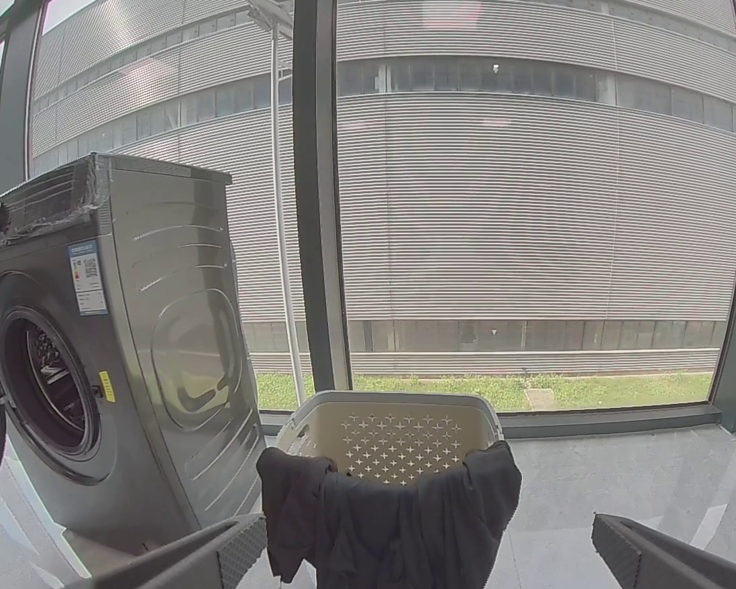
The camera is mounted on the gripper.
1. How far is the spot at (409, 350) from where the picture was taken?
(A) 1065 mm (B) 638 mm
(A)
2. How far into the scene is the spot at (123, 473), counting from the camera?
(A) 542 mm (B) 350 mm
(A)
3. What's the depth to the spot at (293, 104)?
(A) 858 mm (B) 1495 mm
(A)
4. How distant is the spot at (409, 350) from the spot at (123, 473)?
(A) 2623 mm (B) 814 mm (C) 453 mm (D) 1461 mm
(B)
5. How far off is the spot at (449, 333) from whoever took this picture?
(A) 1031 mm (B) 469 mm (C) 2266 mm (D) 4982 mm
(A)
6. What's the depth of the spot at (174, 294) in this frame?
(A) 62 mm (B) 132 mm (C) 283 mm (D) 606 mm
(D)
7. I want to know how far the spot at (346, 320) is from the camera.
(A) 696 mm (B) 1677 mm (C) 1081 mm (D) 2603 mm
(C)
